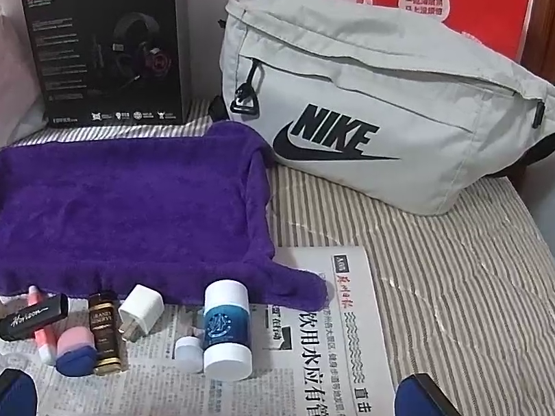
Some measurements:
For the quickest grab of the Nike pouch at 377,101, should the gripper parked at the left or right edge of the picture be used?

right

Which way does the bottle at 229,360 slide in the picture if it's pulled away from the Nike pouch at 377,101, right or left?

left

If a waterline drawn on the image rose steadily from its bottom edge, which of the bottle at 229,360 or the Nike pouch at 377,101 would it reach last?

the Nike pouch

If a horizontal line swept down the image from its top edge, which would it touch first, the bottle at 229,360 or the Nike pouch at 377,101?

the Nike pouch

